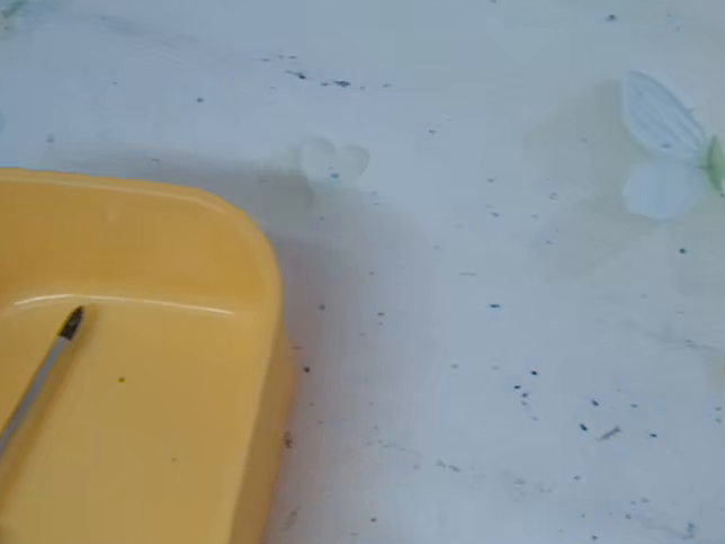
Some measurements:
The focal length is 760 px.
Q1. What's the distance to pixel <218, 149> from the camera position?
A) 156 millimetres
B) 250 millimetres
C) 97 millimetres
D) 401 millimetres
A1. D)

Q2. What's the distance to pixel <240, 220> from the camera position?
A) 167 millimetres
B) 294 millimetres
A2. B)

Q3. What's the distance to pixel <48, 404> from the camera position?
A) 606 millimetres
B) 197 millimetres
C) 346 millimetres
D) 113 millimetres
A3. C)

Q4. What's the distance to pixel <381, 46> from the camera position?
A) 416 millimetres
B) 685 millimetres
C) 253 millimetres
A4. A)

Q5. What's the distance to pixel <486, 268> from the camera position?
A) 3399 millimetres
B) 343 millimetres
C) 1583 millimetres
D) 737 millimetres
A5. B)

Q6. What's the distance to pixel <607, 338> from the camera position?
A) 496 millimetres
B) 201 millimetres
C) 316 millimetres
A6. C)

